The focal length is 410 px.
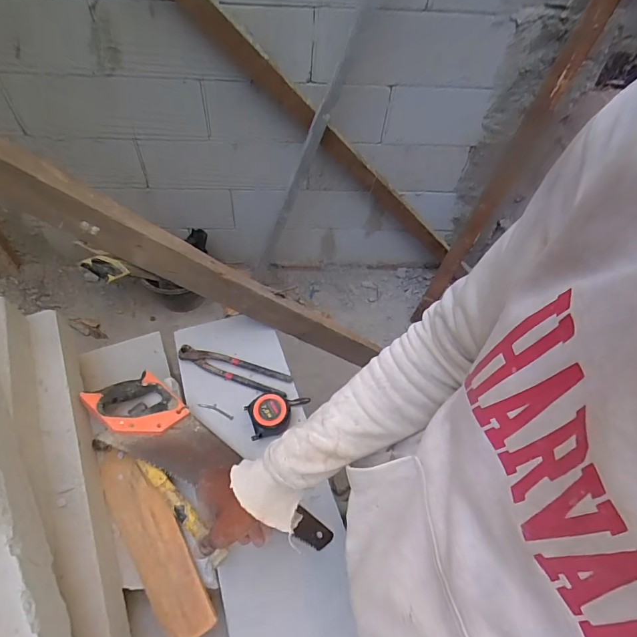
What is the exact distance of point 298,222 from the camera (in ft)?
5.966

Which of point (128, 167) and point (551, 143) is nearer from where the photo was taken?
point (128, 167)

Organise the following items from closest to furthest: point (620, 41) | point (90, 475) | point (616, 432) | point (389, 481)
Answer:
point (616, 432) < point (389, 481) < point (90, 475) < point (620, 41)

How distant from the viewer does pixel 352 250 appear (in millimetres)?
2003

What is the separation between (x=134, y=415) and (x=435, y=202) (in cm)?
146.2

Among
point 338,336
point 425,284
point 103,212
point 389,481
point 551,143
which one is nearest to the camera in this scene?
point 389,481

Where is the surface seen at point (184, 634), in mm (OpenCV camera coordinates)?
(-171, 402, 519)

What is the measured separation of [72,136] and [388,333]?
143.8cm

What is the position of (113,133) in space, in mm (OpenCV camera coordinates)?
(-684, -620, 1352)

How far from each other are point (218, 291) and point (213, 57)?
0.812 meters

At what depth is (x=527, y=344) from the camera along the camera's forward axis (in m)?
0.289

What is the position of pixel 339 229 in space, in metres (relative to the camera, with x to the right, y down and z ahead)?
(0.097, -0.417, 1.901)

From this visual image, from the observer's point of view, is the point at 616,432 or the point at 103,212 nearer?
the point at 616,432

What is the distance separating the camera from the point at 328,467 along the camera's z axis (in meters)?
0.463

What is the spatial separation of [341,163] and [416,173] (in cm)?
31.8

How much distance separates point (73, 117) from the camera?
4.229ft

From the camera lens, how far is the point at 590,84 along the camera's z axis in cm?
137.2

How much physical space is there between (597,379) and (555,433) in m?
0.046

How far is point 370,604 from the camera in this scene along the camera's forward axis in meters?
0.439

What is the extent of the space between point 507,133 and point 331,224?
30.59 inches

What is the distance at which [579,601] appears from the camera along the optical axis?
0.238 metres

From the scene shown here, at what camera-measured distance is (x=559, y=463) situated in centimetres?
24.6
